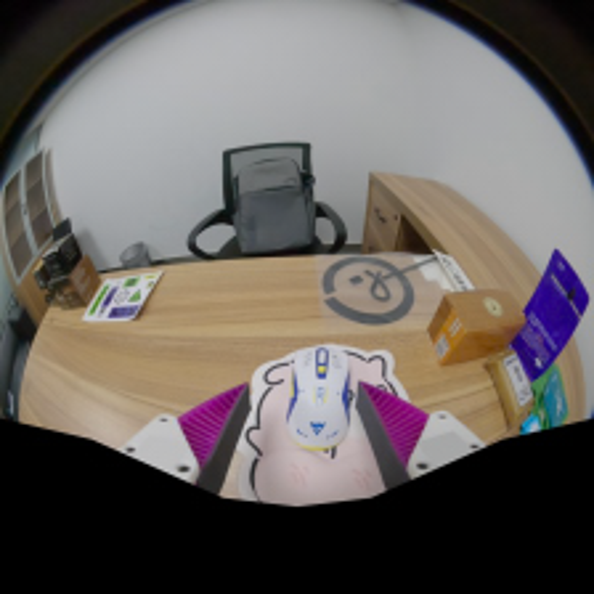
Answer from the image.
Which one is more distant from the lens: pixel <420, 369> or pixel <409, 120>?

Pixel <409, 120>.

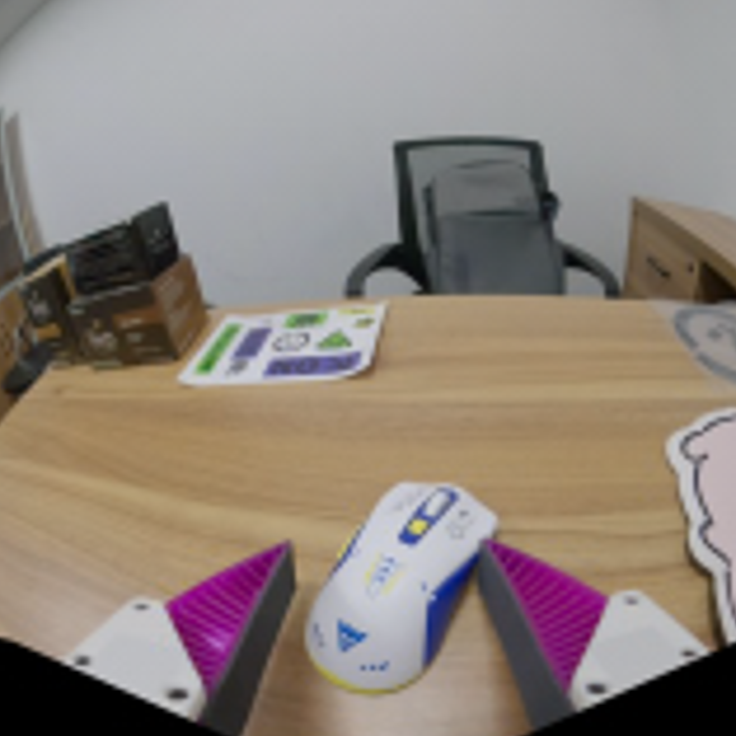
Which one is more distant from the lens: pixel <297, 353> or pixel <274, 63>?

Pixel <274, 63>.

